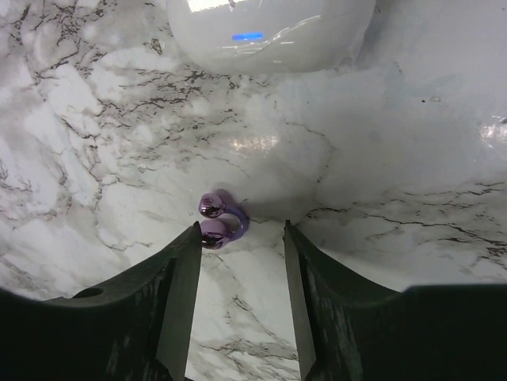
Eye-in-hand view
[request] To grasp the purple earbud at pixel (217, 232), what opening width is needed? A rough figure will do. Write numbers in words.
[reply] Two centimetres
